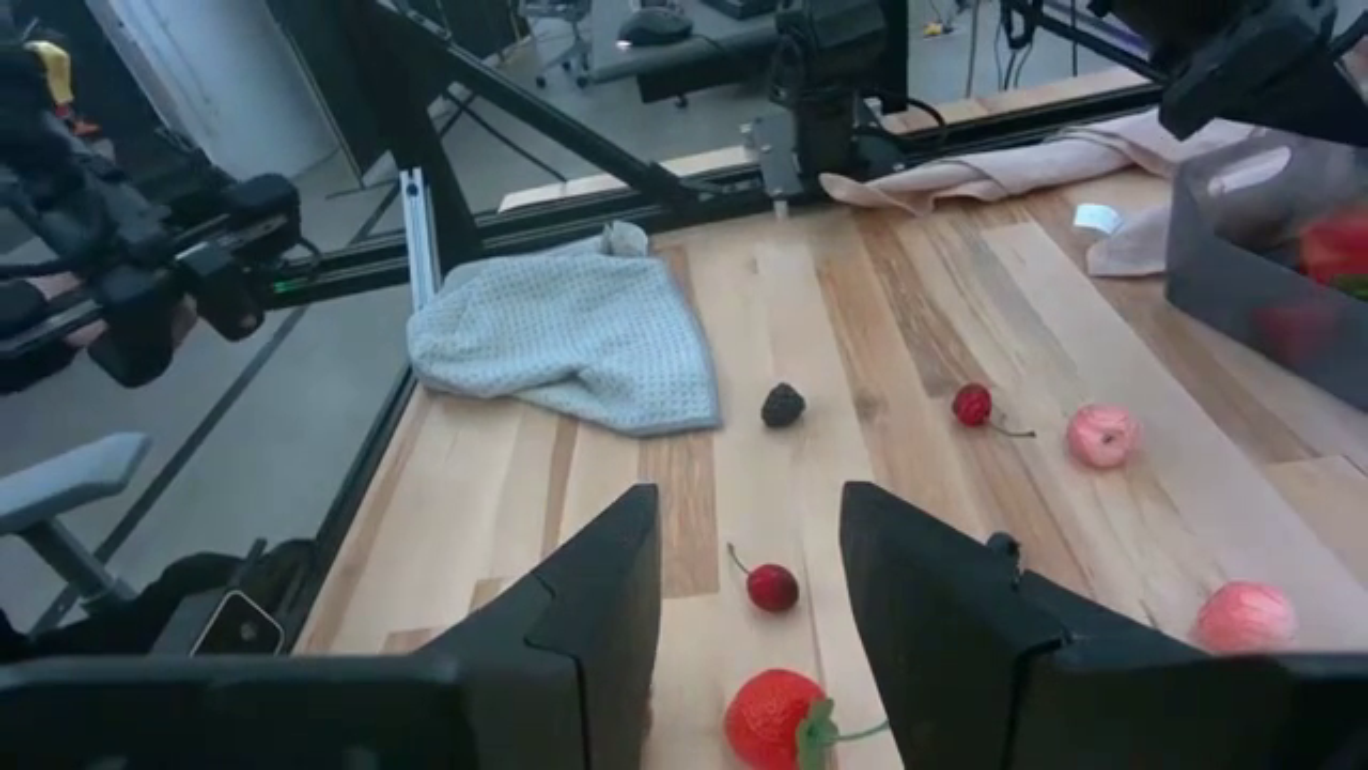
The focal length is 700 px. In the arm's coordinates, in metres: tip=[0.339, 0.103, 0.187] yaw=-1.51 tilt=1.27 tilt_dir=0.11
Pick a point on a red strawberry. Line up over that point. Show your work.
Red strawberry: at (772, 704)
Going straight down, the gripper lands: below the picture
Error right in the picture ≈ -0.010 m
Error up in the picture ≈ 0.057 m
Picture right, in the arm's axes = (cos(yaw), sin(yaw)) = (cos(-1.51), sin(-1.51)) = (0.061, -0.998)
Picture up, in the arm's axes = (-sin(yaw), cos(yaw)) = (0.998, 0.061)
Move = error right * picture right + error up * picture up = -0.010 * (0.061, -0.998) + 0.057 * (0.998, 0.061) = (0.056, 0.013) m
New position = tip + move = (0.339, 0.103) + (0.056, 0.013) = (0.395, 0.116) m
Length of the move = sqrt(0.056^2 + 0.013^2) = 0.057 m
Lined up before moving (within 0.02 m)? 0.057 >= 0.02, so no
